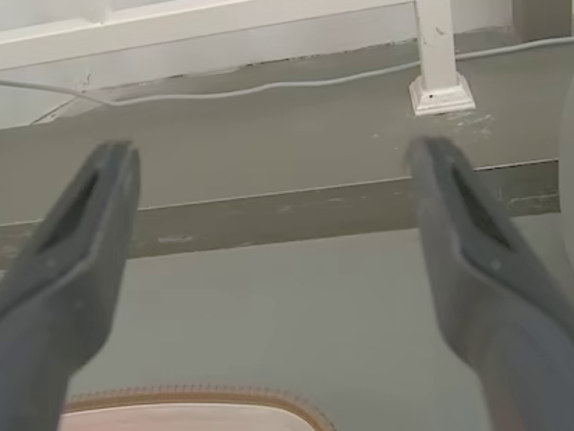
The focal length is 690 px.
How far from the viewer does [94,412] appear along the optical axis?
0.53m

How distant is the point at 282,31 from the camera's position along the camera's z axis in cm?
106.4

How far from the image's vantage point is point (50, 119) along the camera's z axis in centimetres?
107.2

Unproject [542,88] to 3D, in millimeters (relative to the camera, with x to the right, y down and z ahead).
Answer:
(319, -158, 849)

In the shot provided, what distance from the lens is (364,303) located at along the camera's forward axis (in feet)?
2.41

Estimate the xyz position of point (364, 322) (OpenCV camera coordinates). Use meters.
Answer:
(0.078, 0.105, 0.715)

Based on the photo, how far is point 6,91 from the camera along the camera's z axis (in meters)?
1.06

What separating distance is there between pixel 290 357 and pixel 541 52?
21.49 inches

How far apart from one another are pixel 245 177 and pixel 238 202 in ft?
0.13

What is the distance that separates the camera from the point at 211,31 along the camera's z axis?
0.80 metres

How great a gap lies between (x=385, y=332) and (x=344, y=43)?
0.53m

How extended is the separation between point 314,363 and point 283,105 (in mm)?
390

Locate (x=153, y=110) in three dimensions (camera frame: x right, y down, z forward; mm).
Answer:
(-201, -158, 1019)

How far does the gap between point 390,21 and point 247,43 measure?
23.1cm

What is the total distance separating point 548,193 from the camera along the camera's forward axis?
76.4cm

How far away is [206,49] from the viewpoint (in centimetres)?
108.9

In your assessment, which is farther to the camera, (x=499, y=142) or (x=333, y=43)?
(x=333, y=43)

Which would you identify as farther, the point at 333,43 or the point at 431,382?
the point at 333,43

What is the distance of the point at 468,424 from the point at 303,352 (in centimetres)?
16.9

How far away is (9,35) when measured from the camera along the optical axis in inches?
33.52
